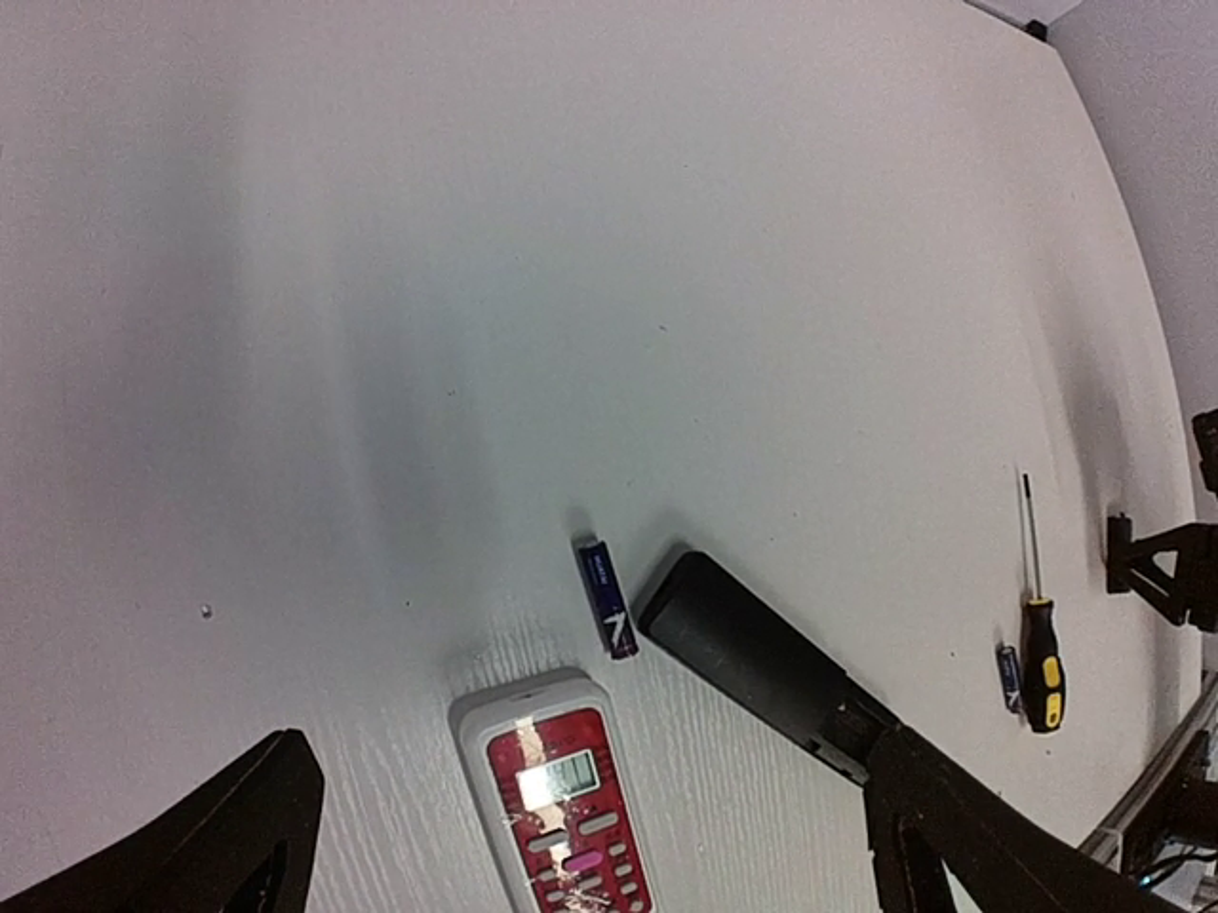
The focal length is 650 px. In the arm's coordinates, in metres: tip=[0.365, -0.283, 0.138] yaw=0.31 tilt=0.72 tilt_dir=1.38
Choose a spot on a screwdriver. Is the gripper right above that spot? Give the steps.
Screwdriver: pixel (1041, 664)
Spot straight below the gripper: (446, 660)
Error right in the image ~ 0.324 m
Error up in the image ~ -0.038 m
Image right, in the arm's axes = (cos(yaw), sin(yaw)) = (cos(0.31), sin(0.31)) = (0.952, 0.305)
Image up, in the arm's axes = (-sin(yaw), cos(yaw)) = (-0.305, 0.952)
Move = error right * image right + error up * image up = 0.324 * (0.952, 0.305) + (-0.038) * (-0.305, 0.952) = (0.320, 0.063) m
New position = tip + move = (0.365, -0.283) + (0.320, 0.063) = (0.685, -0.220) m
Length of the move = sqrt(0.320**2 + 0.063**2) = 0.326 m
Lined up (within 0.02 m)? 0.326 >= 0.02, so no
